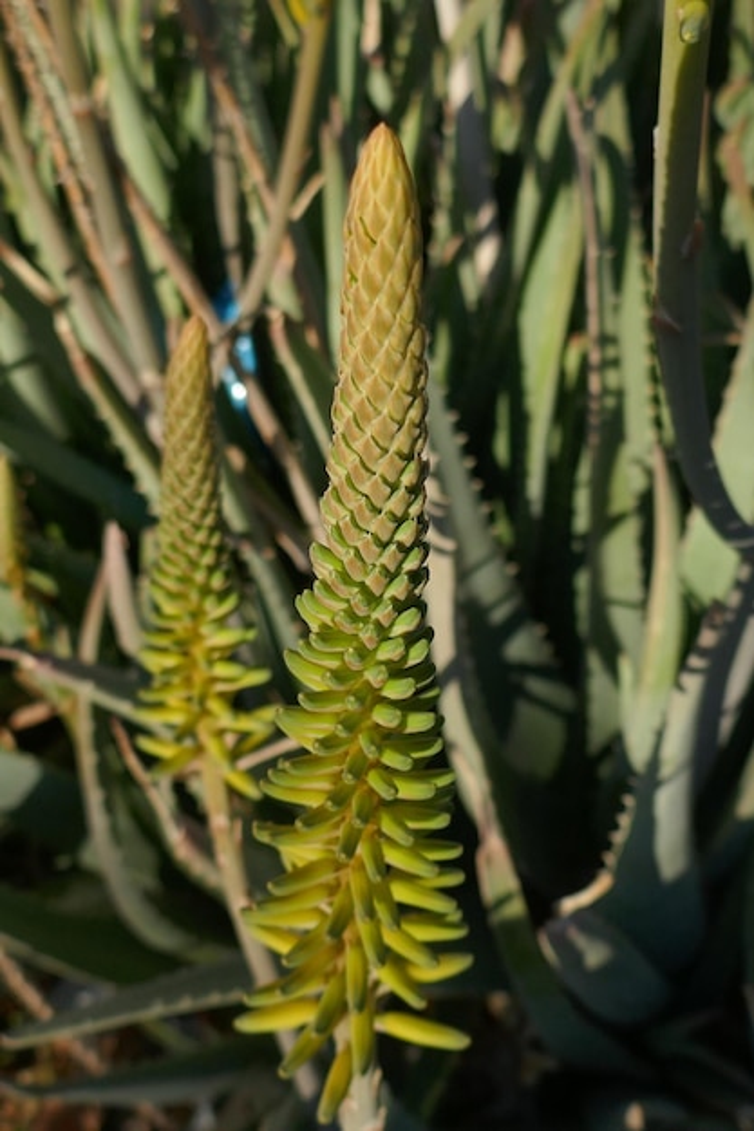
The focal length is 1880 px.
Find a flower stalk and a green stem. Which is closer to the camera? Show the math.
Flower stalk: pixel (367, 698), depth ≈ 49.9 cm
Green stem: pixel (290, 163), depth ≈ 67.7 cm
Depths: 49.9 < 67.7
Answer: flower stalk
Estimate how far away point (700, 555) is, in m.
0.719
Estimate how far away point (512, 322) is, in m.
0.791
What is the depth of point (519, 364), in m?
0.789
